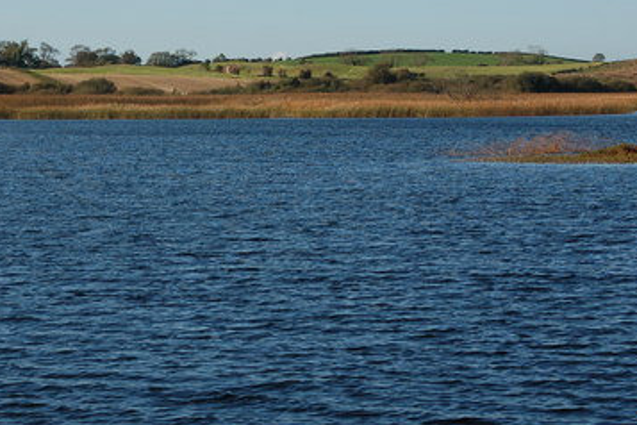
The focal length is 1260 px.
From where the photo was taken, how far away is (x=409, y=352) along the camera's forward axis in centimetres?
2285

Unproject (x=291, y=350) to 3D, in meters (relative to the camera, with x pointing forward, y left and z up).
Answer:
(22.94, 0.49, -2.52)

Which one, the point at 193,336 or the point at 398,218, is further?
the point at 398,218

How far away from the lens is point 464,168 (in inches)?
2793

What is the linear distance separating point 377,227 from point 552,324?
57.4 feet

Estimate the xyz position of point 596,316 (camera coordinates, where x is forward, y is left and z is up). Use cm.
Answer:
(2633, -570, -214)

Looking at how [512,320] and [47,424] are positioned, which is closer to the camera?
[47,424]

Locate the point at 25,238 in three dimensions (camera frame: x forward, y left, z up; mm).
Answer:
(39467, 9312, -828)

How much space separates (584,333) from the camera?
24.8 metres

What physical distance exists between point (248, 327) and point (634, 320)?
7.80 m

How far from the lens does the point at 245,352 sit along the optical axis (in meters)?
22.7

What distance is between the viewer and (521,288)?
30.1 meters

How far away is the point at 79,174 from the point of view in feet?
229

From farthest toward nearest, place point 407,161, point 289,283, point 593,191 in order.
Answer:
point 407,161 > point 593,191 > point 289,283

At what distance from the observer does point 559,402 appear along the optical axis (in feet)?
64.2

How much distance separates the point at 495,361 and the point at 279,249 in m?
15.7

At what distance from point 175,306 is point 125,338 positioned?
3596 millimetres

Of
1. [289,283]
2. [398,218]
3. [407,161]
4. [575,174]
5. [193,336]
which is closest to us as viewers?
[193,336]

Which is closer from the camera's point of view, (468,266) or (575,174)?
(468,266)

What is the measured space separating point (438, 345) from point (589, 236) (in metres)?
17.6

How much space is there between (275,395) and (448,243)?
19.3 m

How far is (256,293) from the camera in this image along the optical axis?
29.2 meters

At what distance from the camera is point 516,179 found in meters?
63.0
